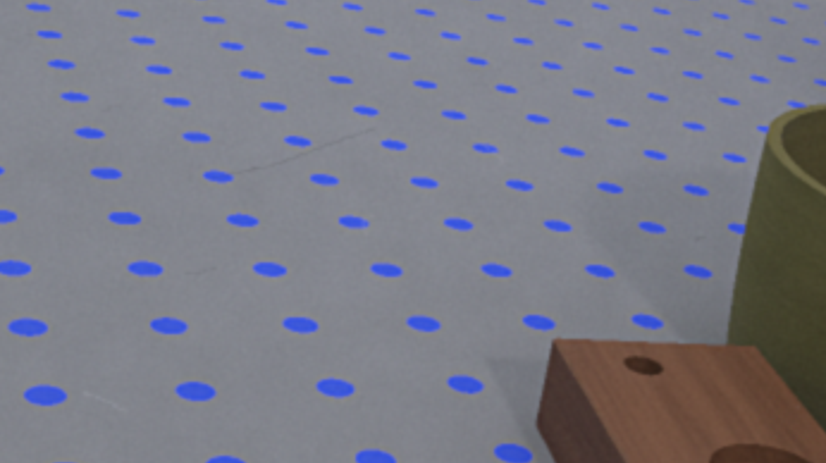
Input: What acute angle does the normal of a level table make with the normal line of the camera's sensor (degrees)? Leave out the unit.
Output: 68
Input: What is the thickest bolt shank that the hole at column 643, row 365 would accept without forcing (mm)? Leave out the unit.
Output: 7
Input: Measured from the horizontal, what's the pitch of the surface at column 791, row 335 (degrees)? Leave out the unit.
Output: 86
